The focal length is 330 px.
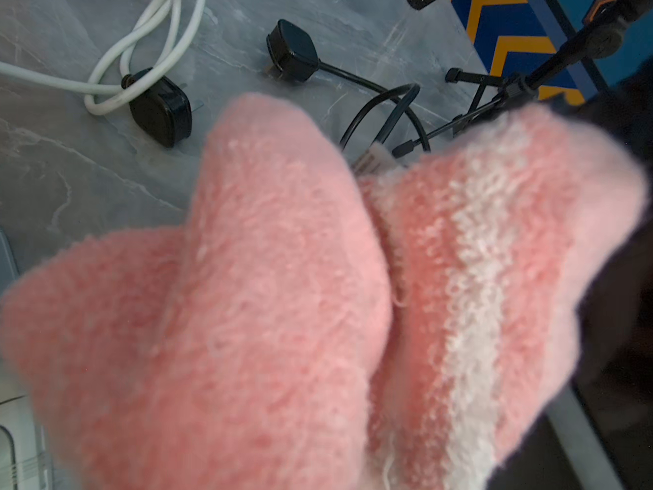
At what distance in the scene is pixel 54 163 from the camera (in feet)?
0.69

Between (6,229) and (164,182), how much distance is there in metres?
0.10

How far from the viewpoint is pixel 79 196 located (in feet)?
0.69

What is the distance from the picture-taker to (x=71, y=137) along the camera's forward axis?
220 millimetres

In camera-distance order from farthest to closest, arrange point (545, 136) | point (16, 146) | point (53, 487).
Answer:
point (16, 146), point (53, 487), point (545, 136)

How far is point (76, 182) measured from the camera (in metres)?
0.21

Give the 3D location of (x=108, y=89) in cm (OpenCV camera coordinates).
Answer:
(-16.1, -10.7, 23.0)

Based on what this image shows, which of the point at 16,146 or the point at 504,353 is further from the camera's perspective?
the point at 16,146

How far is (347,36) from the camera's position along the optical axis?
39.4 cm

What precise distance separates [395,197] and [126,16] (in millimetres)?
326

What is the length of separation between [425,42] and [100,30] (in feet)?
1.27

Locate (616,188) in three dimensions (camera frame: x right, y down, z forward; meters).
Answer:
(0.045, -0.008, 0.057)

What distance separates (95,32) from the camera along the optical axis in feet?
0.82

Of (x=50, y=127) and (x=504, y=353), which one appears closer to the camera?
(x=504, y=353)

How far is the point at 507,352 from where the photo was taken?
5.9 centimetres

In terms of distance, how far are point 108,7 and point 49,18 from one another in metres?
0.05

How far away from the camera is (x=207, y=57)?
294mm

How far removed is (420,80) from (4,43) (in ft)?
1.34

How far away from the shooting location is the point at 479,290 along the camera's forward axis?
0.06 m

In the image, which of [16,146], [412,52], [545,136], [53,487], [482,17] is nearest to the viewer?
[545,136]

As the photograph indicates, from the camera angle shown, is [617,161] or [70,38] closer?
[617,161]

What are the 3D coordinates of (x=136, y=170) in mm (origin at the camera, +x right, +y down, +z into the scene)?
(-142, -52, 234)

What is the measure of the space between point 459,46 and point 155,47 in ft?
1.36
